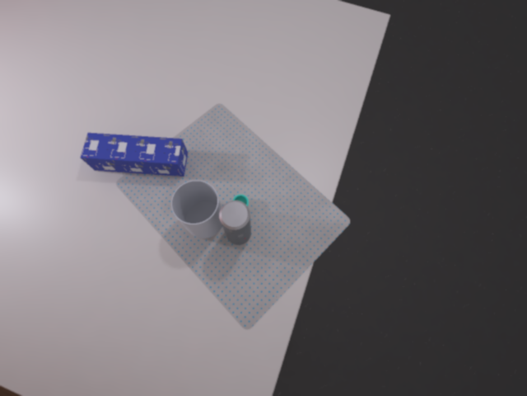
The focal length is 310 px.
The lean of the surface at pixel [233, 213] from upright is 90°.
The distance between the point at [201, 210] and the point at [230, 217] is 6.3 in.
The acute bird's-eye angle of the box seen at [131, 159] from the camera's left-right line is 4°.
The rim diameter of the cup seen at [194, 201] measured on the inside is 3.2 in.
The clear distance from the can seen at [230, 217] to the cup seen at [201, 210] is 0.4 in.
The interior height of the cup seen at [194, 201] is 4.3 in.
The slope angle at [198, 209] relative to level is 0°.
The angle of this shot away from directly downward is 20°.
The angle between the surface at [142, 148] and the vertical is 90°.
